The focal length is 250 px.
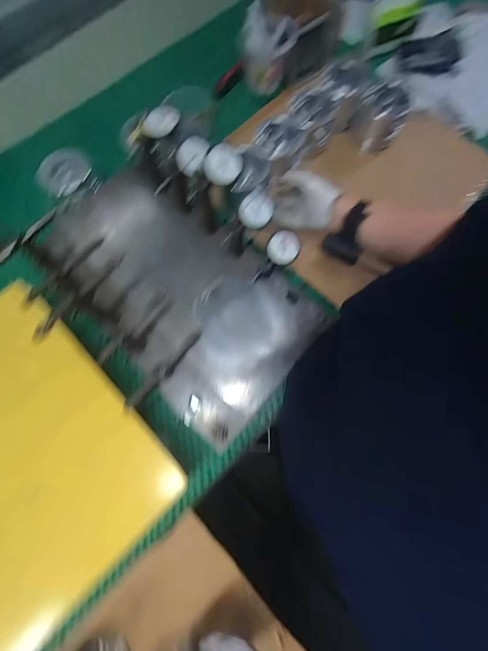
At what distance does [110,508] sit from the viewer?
630 mm

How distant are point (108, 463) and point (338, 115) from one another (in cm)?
109.2

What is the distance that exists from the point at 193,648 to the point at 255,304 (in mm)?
594

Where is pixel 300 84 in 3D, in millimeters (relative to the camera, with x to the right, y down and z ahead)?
(202, -863, 907)

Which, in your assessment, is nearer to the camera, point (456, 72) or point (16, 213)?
point (16, 213)

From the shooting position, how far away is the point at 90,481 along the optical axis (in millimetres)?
643

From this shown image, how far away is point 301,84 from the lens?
91.0cm

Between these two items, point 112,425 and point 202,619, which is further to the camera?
point 112,425

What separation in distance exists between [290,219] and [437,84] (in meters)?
0.693

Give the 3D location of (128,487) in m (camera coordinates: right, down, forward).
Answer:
(-0.304, 0.427, 0.667)

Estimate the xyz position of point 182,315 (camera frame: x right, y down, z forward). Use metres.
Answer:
(-0.103, -0.017, 0.425)

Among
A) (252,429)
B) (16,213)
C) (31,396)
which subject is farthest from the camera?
(31,396)

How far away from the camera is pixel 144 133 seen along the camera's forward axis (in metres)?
0.388

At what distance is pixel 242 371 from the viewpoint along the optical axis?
42.5 cm

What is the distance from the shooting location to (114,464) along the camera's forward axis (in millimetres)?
680

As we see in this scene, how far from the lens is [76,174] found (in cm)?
58.5

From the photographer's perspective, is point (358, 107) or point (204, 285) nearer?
point (204, 285)

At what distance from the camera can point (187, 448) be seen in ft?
1.651

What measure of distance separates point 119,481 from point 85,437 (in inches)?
5.87

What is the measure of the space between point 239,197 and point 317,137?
28.6 centimetres

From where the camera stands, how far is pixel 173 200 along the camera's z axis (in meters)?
0.496

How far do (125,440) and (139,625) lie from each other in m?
0.369

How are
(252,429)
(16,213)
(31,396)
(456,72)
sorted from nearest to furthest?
(252,429) → (16,213) → (31,396) → (456,72)
